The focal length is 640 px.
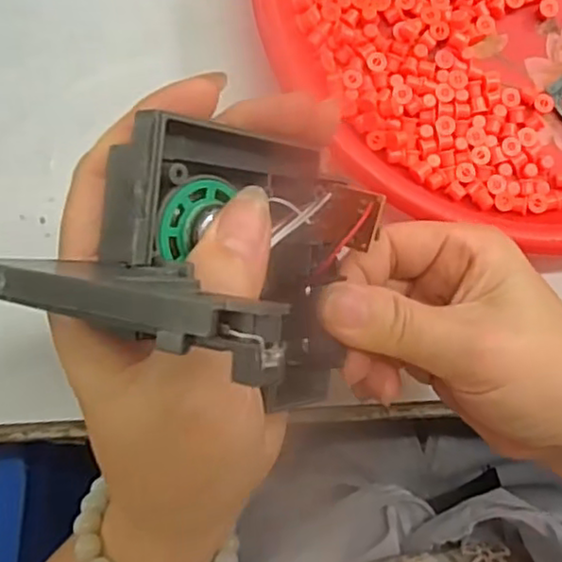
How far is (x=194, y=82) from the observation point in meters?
0.17

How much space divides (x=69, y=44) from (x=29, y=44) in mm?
17

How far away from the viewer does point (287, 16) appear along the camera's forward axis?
0.27 metres

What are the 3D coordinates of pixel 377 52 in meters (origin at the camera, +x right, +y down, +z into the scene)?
(0.044, -0.105, 0.280)

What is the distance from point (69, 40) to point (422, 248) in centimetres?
19.5

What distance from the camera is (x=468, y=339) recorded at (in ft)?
0.64

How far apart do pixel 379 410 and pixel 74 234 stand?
167mm

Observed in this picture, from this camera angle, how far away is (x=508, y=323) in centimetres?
20.0

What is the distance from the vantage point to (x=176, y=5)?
29.9 centimetres

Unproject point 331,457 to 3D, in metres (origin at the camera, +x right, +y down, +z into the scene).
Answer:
(0.031, 0.096, 0.373)

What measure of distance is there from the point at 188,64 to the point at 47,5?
0.07 m

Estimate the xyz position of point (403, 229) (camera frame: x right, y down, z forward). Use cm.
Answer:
(4.3, -1.8, 21.8)

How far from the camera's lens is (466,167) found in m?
0.28

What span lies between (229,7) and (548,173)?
0.17 m

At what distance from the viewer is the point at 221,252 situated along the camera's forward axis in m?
0.16

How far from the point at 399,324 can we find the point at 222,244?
6.6 cm

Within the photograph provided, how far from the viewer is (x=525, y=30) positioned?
28.1 centimetres

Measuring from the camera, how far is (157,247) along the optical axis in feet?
0.54
